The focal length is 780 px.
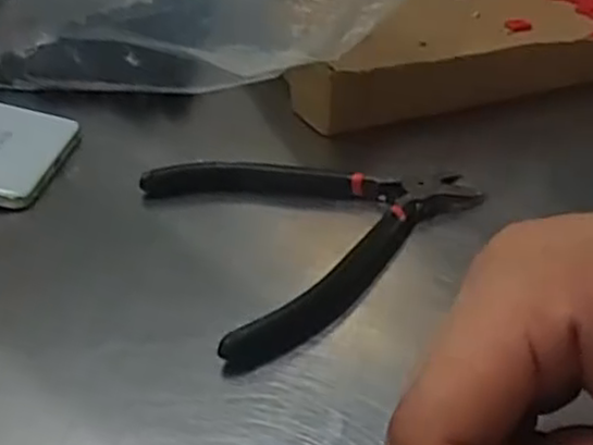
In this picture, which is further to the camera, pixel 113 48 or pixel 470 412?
pixel 113 48

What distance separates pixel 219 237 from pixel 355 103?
4.89 inches

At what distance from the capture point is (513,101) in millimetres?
423

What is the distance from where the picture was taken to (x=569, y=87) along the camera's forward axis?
43.1cm

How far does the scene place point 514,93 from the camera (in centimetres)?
42.2

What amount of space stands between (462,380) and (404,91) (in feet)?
0.87

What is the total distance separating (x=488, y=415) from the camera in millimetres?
156

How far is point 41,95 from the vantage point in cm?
45.6

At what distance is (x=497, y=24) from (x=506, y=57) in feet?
0.38

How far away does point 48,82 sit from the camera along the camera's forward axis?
0.45 metres

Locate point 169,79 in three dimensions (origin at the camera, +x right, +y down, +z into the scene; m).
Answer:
(-0.068, -0.077, 0.425)

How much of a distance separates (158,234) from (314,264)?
0.10 metres

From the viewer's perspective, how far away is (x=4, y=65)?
0.45 meters

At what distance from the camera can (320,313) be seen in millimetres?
289

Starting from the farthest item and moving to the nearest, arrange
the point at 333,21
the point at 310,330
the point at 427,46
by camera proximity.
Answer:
the point at 427,46 > the point at 333,21 > the point at 310,330

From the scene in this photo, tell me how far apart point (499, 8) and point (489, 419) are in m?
0.43

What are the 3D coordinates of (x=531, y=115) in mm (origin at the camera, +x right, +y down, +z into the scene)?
(126, -57, 419)

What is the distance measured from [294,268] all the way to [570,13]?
0.26 m

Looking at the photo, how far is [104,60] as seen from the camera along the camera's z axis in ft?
1.40

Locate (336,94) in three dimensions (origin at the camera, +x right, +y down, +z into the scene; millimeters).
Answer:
(20, -64, 393)

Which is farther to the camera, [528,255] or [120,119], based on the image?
[120,119]

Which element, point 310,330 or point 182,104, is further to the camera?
point 182,104

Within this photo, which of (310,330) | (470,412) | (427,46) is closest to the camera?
(470,412)
